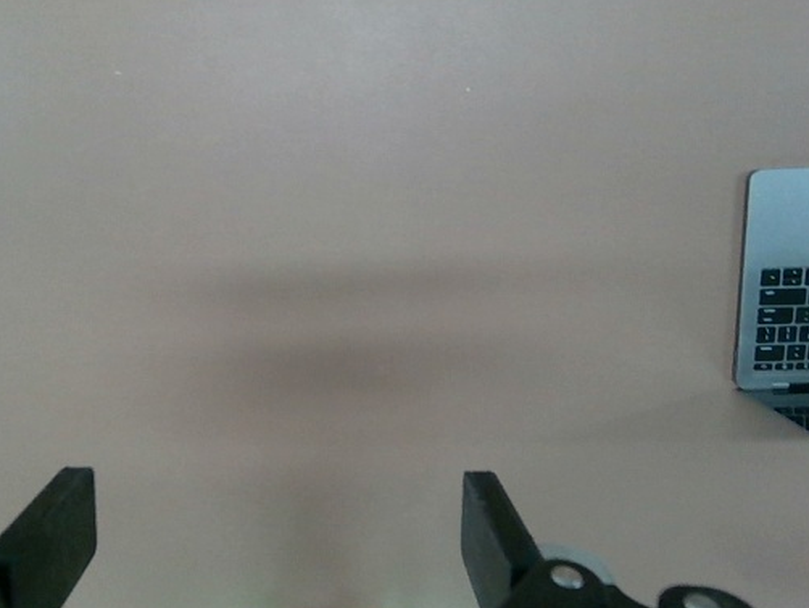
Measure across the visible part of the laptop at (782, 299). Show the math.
Real size ≈ 23.3 cm
Endpoints: (782, 170), (782, 413)
Size in pixels = 413 − 170 = 243 px
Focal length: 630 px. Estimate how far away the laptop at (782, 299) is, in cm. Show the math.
Distance from the camera = focal length × real size / size in pixels = 630 × 23.3 / 243 = 60.4 cm
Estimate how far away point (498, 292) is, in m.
0.595
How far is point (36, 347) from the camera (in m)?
0.638
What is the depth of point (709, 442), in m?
0.609
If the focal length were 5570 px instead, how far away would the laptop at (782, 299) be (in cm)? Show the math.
Distance from the camera = focal length × real size / size in pixels = 5570 × 23.3 / 243 = 534.1 cm
